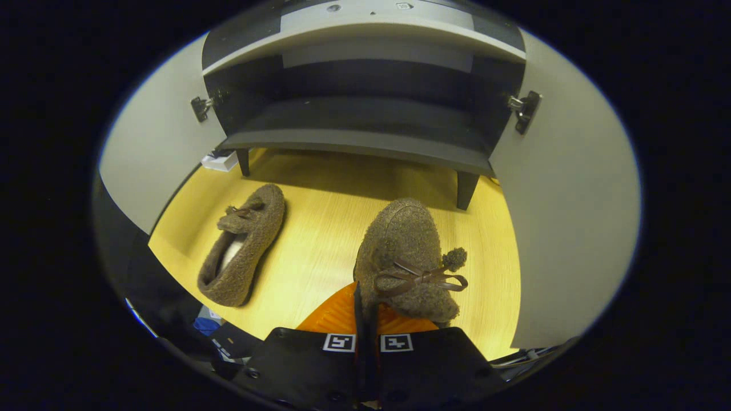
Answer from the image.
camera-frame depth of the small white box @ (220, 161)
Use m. It's 0.333 m away.
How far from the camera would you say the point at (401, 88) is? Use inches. It's about 12.8 in away.
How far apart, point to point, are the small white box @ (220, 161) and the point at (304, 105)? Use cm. approx 26.4 cm
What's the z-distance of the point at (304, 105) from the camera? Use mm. Looks like 316 mm.
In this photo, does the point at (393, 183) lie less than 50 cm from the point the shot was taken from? Yep.
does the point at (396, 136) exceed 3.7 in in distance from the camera Yep.
